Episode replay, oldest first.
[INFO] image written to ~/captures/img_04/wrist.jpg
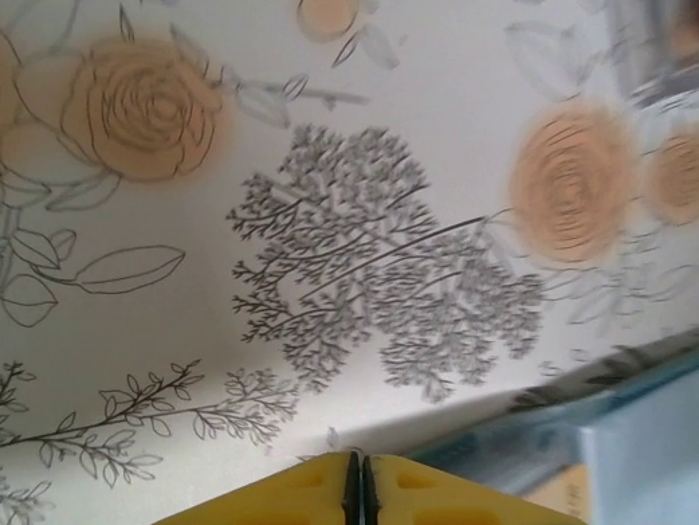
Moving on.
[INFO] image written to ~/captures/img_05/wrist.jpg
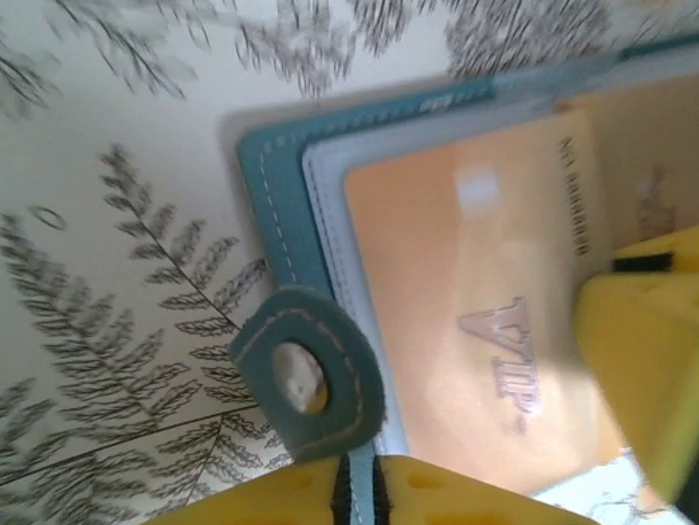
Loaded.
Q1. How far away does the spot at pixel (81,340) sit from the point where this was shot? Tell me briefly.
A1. 9.0 centimeters.

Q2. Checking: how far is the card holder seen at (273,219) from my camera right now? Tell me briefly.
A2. About 10.1 centimeters.

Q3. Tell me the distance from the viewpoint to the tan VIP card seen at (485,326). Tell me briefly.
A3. 11.0 centimeters from the camera.

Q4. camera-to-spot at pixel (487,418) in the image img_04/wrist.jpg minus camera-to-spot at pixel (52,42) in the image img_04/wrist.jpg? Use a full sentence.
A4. The spot at pixel (487,418) in the image img_04/wrist.jpg sits 4.4 centimeters further back.

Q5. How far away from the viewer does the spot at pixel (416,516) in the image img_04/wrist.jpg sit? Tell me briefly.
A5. That's 6.7 centimeters.

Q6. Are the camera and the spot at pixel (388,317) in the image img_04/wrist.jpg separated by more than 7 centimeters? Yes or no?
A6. Yes.

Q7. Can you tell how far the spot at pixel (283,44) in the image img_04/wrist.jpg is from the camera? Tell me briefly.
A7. 10.9 centimeters from the camera.

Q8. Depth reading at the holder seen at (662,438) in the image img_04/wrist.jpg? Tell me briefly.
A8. It's roughly 15.1 centimeters from the lens.

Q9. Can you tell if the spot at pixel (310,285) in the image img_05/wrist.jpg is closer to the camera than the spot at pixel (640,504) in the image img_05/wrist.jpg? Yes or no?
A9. Yes.

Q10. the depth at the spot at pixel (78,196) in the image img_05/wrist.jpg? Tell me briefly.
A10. Looks like 8.8 centimeters.

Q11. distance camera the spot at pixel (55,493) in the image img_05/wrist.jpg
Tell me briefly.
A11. Roughly 9.1 centimeters.

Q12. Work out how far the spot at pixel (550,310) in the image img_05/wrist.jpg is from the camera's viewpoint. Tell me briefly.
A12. It's roughly 11.3 centimeters from the lens.

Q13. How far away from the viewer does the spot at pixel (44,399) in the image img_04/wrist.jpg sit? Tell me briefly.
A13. Looks like 10.1 centimeters.

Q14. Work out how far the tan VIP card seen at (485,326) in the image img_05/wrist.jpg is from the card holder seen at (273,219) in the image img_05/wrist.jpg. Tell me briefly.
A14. I get 4.9 centimeters.

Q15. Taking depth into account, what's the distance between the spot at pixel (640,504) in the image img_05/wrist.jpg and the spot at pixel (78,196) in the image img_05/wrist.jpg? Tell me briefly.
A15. roughly 17.6 centimeters

